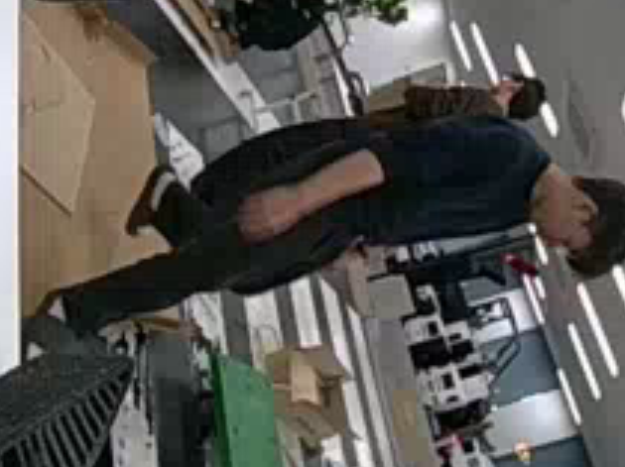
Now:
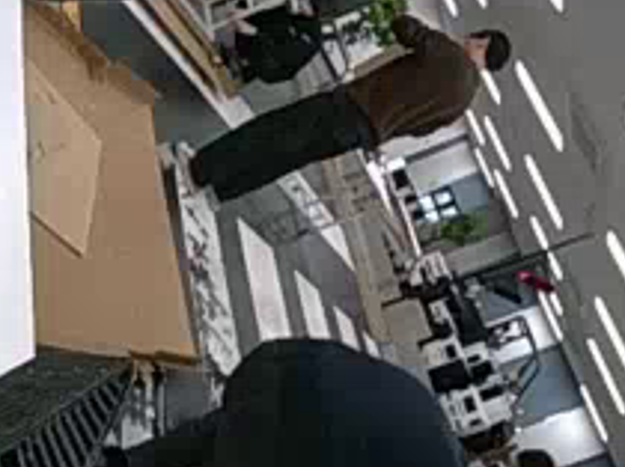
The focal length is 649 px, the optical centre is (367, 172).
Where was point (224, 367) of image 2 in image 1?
[208, 332]
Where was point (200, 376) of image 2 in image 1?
[184, 339]
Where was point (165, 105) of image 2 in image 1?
[161, 67]
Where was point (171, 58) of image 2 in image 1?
[169, 19]
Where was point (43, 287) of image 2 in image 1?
[30, 242]
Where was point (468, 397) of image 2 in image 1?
[447, 373]
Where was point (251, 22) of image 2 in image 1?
out of view
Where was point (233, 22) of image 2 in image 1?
out of view
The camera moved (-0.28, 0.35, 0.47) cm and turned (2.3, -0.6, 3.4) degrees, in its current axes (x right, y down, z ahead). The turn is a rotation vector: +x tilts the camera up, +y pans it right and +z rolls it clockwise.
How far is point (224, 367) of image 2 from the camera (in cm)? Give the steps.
In image 1: (208, 332)
Lens distortion: small
Without the rotation = (208, 332) rotated by (-2.3, 0.6, -3.4) degrees = (224, 369)
Shift in y = 369 - 367 = 2 px, too small to triangulate
Depth ≈ 287.9 cm
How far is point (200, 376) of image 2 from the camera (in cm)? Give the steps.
In image 1: (184, 339)
Lens distortion: small
Without the rotation = (184, 339) rotated by (-2.3, 0.6, -3.4) degrees = (200, 377)
Shift in y = 377 - 376 = 1 px, too small to triangulate
Depth ≈ 263.6 cm
